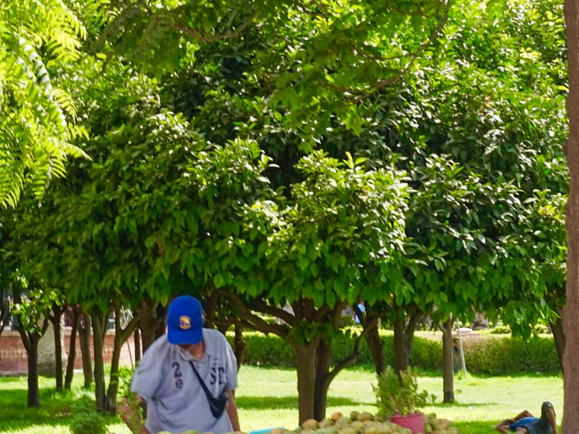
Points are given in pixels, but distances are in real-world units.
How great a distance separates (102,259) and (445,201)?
399 cm

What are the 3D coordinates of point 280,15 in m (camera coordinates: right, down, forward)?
(-0.07, -1.53, 11.39)

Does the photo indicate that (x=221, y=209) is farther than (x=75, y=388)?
No

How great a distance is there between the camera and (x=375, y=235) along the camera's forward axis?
53.2 feet

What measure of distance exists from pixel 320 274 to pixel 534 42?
8976 mm

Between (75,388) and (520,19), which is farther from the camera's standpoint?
(75,388)

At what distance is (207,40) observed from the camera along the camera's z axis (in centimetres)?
1037

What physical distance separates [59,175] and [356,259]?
3.67 metres

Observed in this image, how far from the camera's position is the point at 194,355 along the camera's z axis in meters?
8.52

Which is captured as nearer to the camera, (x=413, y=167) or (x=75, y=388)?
(x=413, y=167)

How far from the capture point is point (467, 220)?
17.3 meters

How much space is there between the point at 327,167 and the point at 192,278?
75.6 inches

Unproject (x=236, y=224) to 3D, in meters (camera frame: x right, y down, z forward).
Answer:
(-0.56, 0.07, 16.18)

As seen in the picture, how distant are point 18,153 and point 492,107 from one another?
6.70m

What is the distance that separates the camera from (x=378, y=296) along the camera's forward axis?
1646cm

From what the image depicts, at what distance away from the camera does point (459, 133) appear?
1848 centimetres

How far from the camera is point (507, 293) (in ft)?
57.2

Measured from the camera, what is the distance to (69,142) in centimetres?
1638

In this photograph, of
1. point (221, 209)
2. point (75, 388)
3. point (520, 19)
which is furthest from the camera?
point (75, 388)

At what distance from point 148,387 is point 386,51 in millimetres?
6537

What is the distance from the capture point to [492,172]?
714 inches

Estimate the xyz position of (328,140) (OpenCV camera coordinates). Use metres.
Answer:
(0.48, -0.92, 18.03)

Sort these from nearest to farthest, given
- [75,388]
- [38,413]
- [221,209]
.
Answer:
[221,209]
[38,413]
[75,388]
